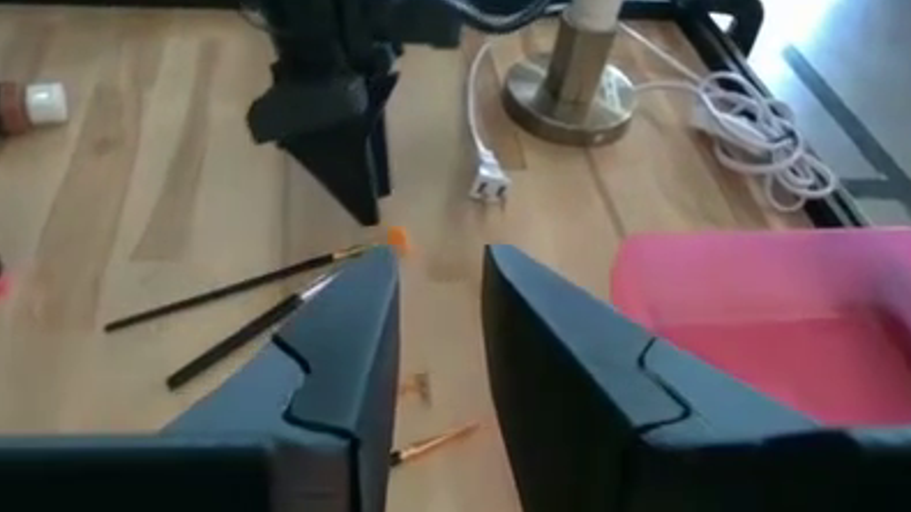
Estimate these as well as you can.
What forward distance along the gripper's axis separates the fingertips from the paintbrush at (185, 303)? The paintbrush at (185, 303): 0.261 m.
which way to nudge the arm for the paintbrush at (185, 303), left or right left
